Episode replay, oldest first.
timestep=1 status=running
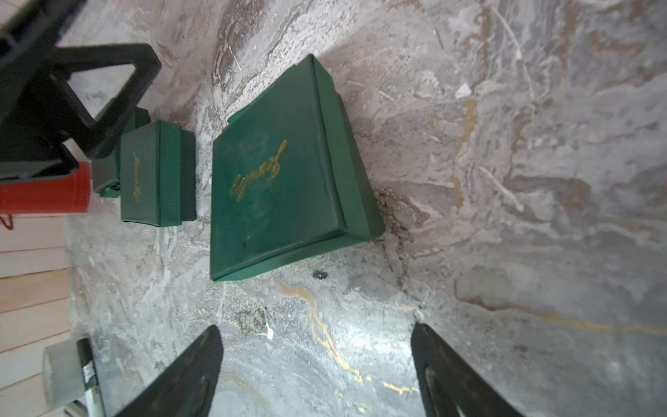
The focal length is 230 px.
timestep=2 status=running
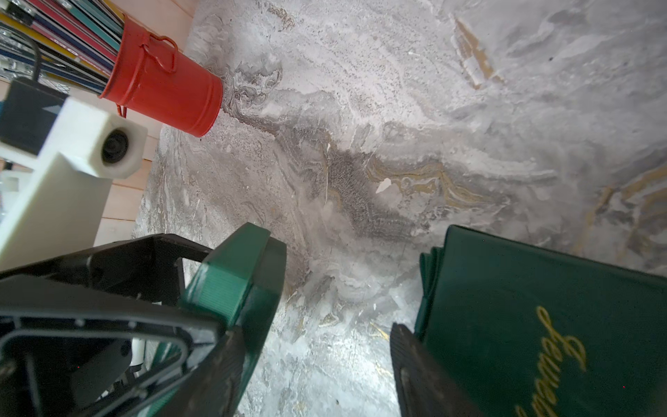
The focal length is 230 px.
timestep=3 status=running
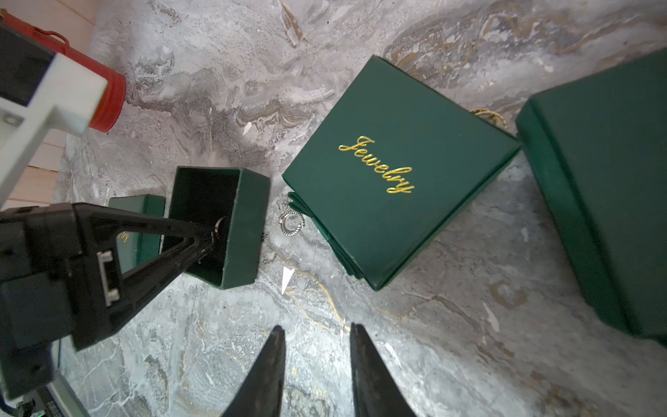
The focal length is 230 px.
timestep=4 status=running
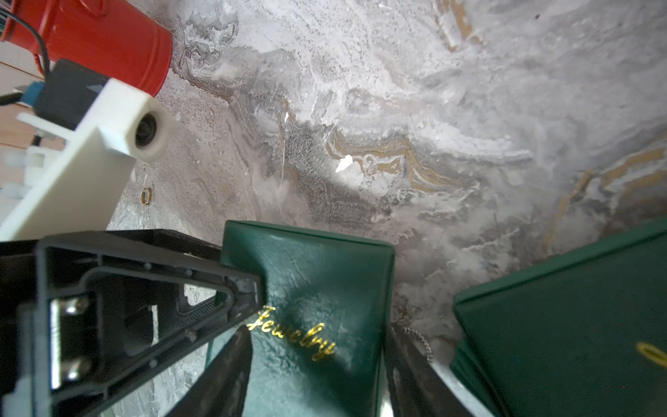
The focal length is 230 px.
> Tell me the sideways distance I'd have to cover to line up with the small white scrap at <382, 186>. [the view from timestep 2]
4.4 cm to the right.
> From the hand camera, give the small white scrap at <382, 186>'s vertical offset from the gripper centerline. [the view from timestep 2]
2.4 cm up.
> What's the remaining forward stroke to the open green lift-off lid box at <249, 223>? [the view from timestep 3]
About 8.9 cm.
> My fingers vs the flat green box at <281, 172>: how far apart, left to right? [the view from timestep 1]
1.9 cm to the left.
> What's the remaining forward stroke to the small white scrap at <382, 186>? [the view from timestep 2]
About 9.6 cm.
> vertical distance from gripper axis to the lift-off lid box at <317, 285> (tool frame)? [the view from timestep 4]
1.6 cm up.
